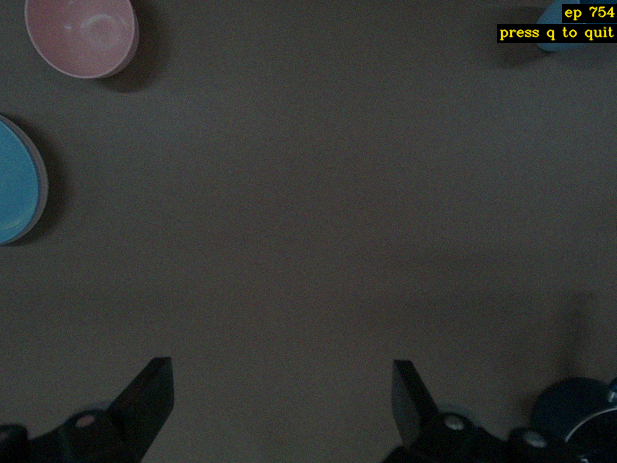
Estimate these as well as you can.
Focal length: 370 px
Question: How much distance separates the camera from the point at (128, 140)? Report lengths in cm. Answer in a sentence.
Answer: It's 54.3 centimetres away.

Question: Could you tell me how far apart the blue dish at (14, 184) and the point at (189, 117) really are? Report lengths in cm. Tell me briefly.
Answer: Somewhere around 28.0 centimetres.

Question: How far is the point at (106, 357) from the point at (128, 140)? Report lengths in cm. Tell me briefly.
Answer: ~35.2 centimetres

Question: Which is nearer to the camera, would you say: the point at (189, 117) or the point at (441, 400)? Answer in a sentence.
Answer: The point at (189, 117) is closer.

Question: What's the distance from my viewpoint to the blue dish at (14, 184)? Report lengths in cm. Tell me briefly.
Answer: 54.7 centimetres from the camera.

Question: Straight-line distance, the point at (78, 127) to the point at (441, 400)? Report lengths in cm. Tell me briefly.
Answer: Straight line: 71.0 centimetres.

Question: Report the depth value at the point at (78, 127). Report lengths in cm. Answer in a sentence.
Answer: The point at (78, 127) sits about 54.0 centimetres away.

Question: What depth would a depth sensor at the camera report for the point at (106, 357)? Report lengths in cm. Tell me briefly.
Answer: 60.7 centimetres.

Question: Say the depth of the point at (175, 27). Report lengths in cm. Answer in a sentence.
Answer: The camera is 51.3 centimetres from the point at (175, 27).

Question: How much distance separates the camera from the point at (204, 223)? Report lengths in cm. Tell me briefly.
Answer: Somewhere near 56.4 centimetres.

